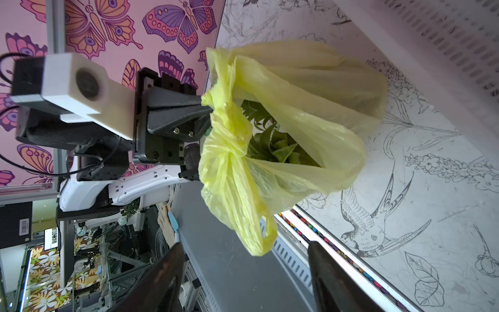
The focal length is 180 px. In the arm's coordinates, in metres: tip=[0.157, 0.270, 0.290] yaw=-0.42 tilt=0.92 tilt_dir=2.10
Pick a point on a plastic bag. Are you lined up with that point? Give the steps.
Plastic bag: at (260, 76)
Going straight down, the gripper lands at: (372, 190)
Gap right in the picture ~ -0.023 m
Gap up in the picture ~ 0.108 m
Picture right, in the arm's axes = (cos(yaw), sin(yaw)) = (cos(-0.42), sin(-0.42)) = (0.913, -0.408)
Picture up, in the arm's axes = (-sin(yaw), cos(yaw)) = (0.408, 0.913)
Move = gap right * picture right + gap up * picture up = -0.023 * (0.913, -0.408) + 0.108 * (0.408, 0.913) = (0.023, 0.108) m
New position = tip + move = (0.157, 0.270) + (0.023, 0.108) = (0.180, 0.378) m
Length of the move = sqrt(0.023**2 + 0.108**2) = 0.110 m
Lined up (within 0.02 m)? 0.110 >= 0.02, so no
